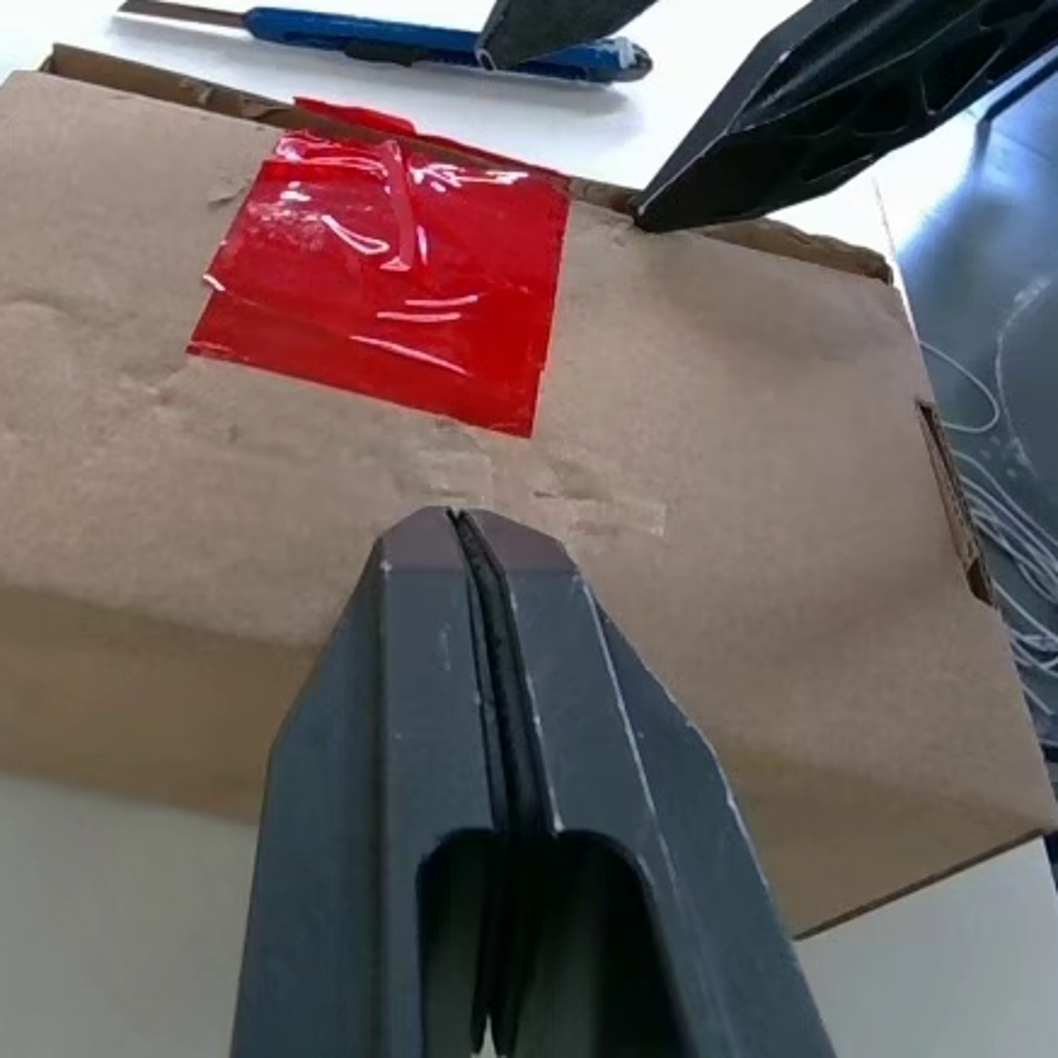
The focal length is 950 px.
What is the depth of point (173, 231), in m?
0.136
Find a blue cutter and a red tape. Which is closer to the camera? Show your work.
Blue cutter: pixel (369, 39), depth ≈ 27.4 cm
Red tape: pixel (388, 272), depth ≈ 14.1 cm
Comparison: 14.1 < 27.4
Closer: red tape
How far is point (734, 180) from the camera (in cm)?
13.8
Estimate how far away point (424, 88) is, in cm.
27.0
